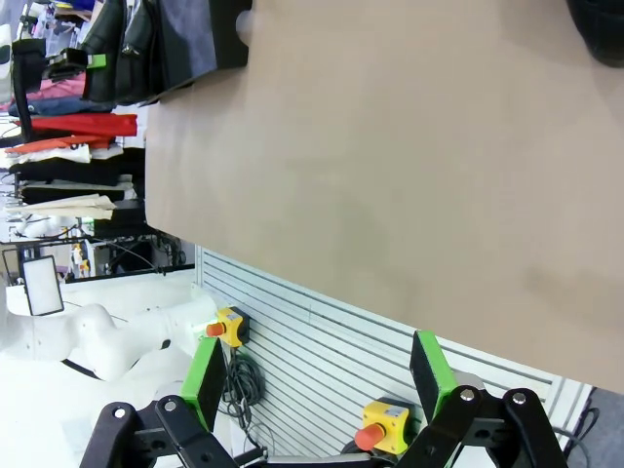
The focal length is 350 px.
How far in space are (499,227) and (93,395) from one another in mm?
1341

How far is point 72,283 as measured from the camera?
3.247 feet

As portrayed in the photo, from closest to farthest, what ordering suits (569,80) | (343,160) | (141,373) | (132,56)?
(569,80)
(343,160)
(132,56)
(141,373)

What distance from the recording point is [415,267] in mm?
379

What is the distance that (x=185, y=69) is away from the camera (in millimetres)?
602

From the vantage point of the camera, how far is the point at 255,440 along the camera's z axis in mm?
953

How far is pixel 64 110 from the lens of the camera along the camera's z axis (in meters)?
1.519

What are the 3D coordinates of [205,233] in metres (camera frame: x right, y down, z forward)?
(-0.226, -0.011, 0.718)

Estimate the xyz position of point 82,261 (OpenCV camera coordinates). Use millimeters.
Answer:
(-2028, 200, 2650)

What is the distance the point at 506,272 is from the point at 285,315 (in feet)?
1.799

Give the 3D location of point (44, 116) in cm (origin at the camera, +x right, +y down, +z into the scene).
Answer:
(-146.9, -66.9, 145.3)

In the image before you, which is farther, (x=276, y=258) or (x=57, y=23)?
(x=57, y=23)

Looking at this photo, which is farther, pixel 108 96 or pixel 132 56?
pixel 132 56

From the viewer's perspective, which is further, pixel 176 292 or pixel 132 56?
pixel 176 292

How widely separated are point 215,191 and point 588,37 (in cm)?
64.1

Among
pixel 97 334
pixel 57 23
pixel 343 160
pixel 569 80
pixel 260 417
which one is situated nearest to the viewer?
pixel 569 80

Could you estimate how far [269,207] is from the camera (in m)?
0.555

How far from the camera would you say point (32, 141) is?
1.464m

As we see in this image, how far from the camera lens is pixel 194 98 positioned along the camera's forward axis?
2.349ft

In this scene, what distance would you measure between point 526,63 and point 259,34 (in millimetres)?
443

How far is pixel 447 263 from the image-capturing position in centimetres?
35.2

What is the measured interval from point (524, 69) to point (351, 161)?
232 millimetres

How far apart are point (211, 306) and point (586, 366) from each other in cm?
91.0
